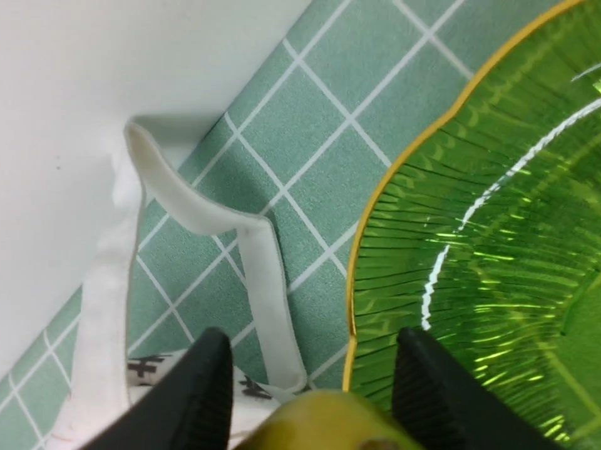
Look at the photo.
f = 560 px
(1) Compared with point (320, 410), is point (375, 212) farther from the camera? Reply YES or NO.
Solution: YES
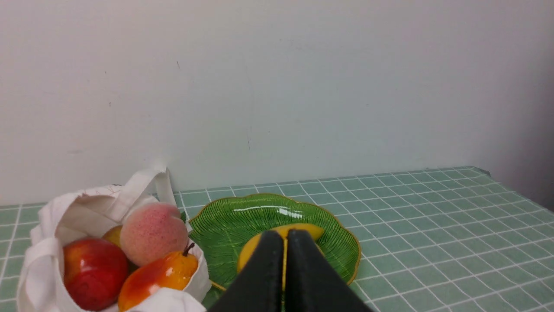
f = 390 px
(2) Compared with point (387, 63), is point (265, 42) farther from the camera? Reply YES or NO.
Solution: NO
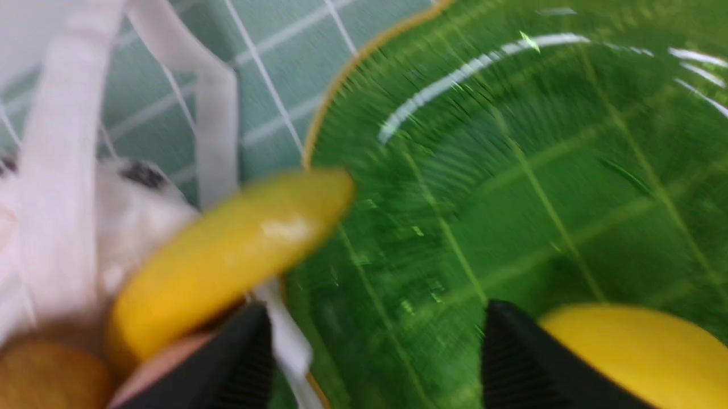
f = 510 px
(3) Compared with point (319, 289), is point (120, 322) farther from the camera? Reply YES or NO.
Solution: NO
